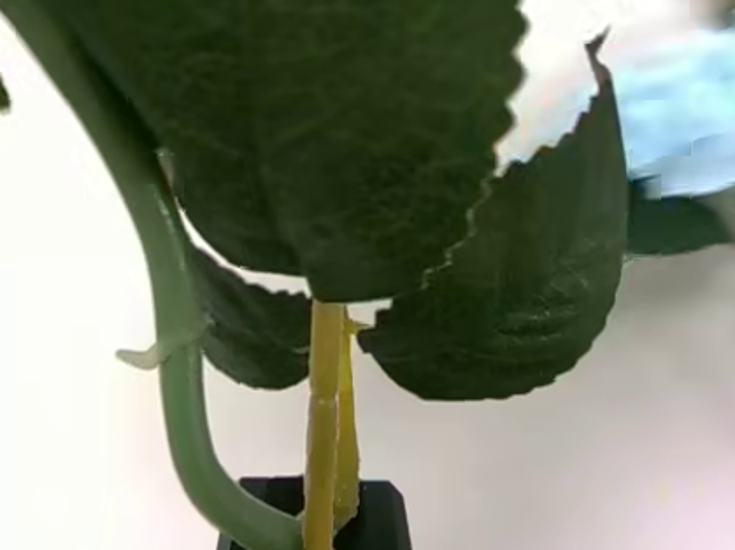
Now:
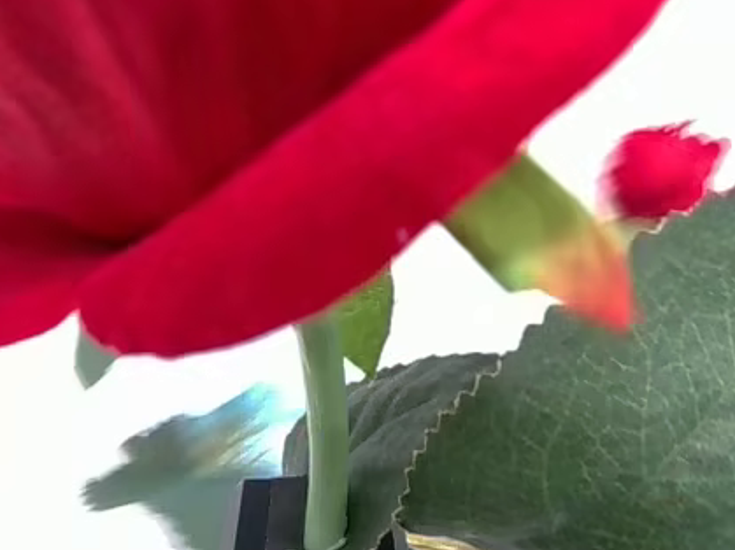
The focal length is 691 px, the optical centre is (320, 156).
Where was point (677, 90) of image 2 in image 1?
out of view
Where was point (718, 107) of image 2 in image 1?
out of view
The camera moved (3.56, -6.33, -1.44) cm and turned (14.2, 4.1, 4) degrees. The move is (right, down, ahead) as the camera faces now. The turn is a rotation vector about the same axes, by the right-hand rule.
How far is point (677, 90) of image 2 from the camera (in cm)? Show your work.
In image 1: out of view, so can't triangulate
Estimated depth: about 49.0 cm
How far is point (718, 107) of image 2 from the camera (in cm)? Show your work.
In image 1: out of view, so can't triangulate
Estimated depth: about 49.4 cm
